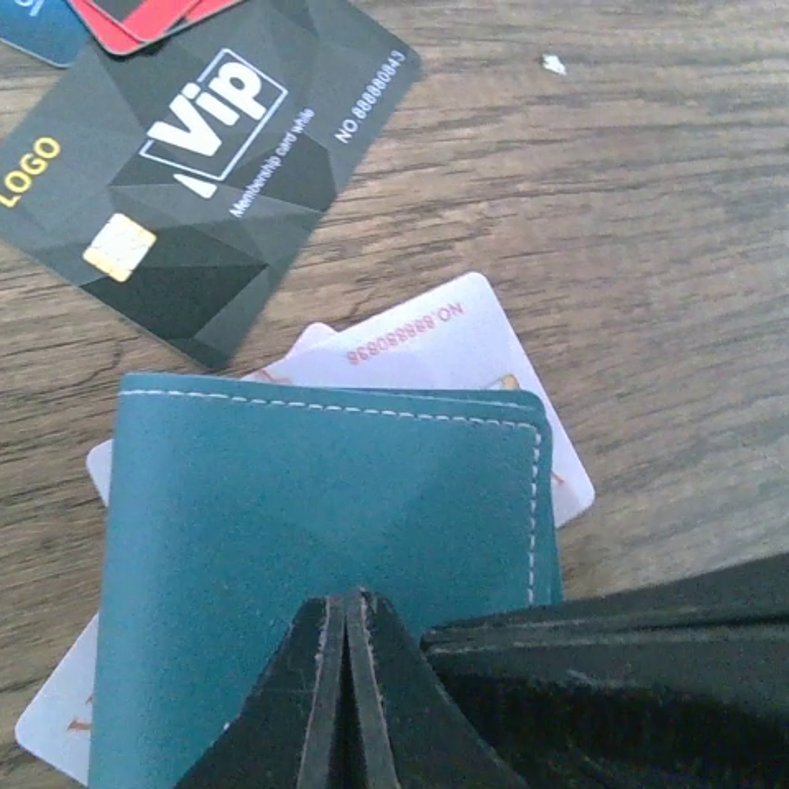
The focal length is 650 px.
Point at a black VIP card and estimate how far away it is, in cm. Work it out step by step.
Location: (168, 179)
Endpoints: (79, 57), (319, 216)
Size in pixels = √((319 - 79)² + (216 - 57)²) = 288 px
Actual size ≈ 5.3 cm
Depth = focal length × actual size / size in pixels = 650 × 5.3 / 288 = 12.0 cm
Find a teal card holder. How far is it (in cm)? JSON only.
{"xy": [263, 497], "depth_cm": 9.5}
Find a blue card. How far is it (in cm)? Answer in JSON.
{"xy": [45, 28], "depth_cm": 11.8}
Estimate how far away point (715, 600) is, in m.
0.073
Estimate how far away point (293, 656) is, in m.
0.073
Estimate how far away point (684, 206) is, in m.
0.156
